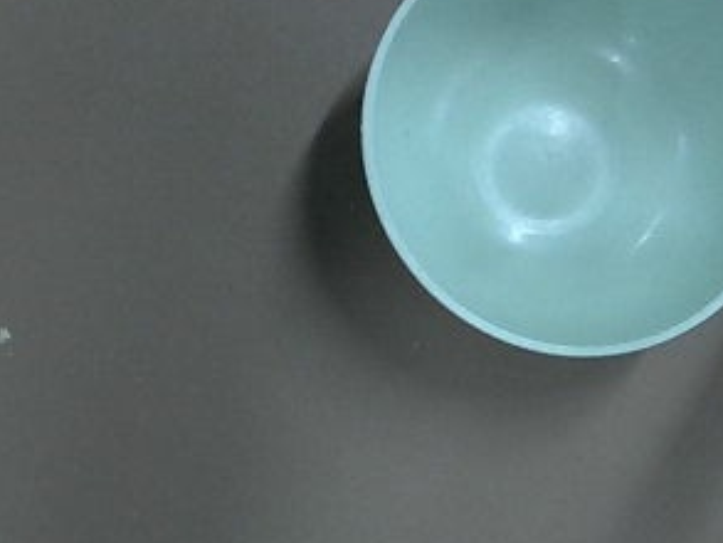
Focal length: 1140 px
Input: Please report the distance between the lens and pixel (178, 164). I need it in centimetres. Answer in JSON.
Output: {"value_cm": 39}
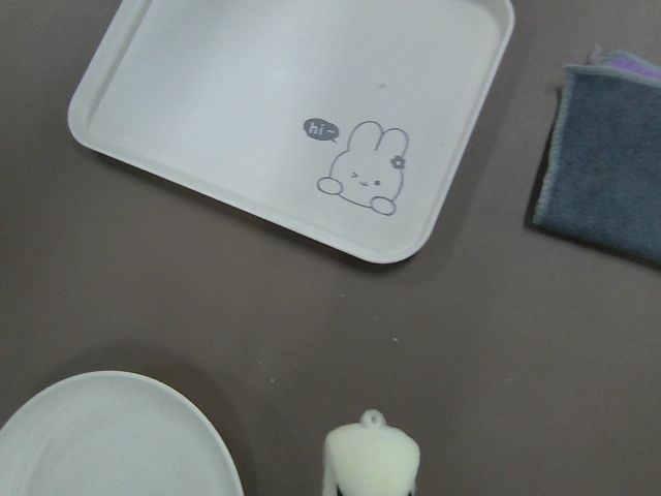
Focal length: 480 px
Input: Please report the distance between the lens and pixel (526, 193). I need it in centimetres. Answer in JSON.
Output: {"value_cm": 32}
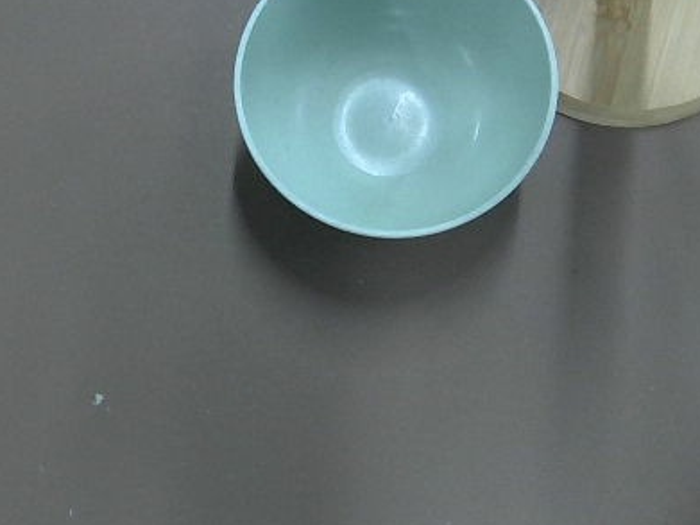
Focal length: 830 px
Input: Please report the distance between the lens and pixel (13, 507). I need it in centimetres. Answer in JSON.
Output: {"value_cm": 38}
